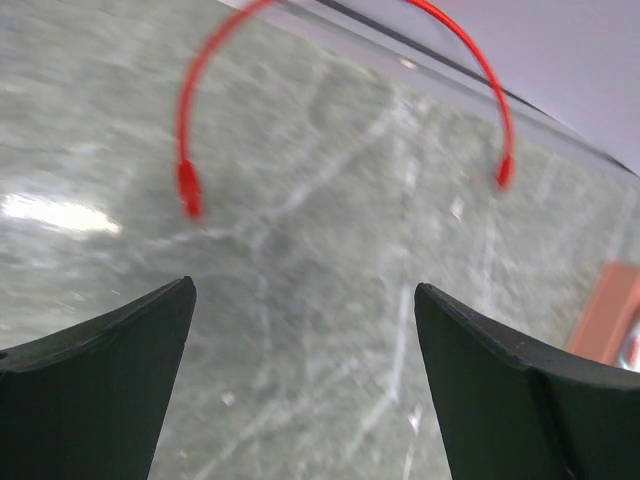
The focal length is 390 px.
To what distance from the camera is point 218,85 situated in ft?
0.882

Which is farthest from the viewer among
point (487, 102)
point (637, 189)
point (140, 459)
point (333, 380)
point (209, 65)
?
point (637, 189)

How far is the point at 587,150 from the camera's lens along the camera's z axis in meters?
0.435

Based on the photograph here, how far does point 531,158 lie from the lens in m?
0.400

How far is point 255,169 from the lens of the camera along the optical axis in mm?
283

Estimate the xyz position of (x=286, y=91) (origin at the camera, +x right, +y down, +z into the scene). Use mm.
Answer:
(-24, -112, 289)

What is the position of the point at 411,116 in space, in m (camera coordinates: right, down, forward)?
(0.080, -0.108, 0.336)

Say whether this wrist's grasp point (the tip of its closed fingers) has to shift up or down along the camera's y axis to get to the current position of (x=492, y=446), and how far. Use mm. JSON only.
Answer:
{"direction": "down", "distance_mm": 25}

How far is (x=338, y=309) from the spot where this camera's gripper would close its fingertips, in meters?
0.174

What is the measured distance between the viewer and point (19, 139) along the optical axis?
22.5 centimetres

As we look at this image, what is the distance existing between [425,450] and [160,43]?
39.9 centimetres

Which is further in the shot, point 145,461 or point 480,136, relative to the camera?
point 480,136

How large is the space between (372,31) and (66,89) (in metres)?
0.226

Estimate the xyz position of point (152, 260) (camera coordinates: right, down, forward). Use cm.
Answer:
(-11.0, 1.2, 25.8)

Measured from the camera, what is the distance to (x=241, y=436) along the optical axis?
0.290 m

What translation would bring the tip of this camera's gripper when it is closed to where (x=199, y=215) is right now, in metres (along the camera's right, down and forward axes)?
(-0.076, -0.036, 0.119)

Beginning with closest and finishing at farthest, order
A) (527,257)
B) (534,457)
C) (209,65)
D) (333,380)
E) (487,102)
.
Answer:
(534,457) < (209,65) < (333,380) < (487,102) < (527,257)

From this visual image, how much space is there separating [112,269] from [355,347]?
0.634 ft

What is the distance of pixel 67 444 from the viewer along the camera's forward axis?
0.249ft

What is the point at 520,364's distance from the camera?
73 millimetres

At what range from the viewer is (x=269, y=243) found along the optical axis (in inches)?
11.43

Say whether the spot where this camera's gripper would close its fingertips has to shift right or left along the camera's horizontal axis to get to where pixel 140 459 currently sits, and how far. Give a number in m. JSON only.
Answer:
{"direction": "left", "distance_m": 0.043}

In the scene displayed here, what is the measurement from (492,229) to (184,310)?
1.081 ft

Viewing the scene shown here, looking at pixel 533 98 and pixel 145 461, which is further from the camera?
pixel 533 98

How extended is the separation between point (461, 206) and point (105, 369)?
337 mm

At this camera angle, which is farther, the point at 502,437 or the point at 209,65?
the point at 209,65

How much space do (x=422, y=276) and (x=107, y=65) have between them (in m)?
0.287
